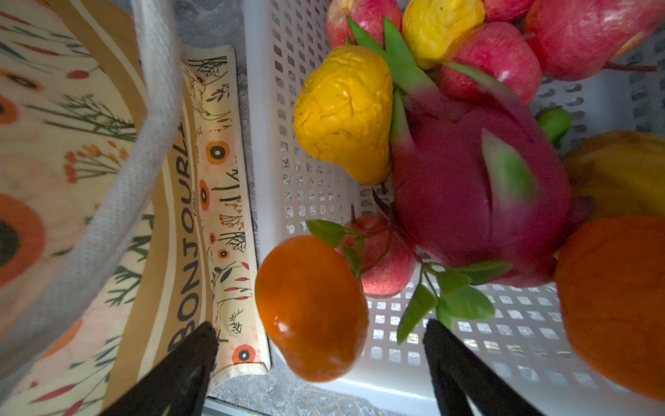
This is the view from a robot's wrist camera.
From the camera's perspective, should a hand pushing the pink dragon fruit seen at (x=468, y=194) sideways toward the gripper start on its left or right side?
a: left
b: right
b
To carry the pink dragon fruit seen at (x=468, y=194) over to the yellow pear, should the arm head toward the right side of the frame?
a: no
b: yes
a
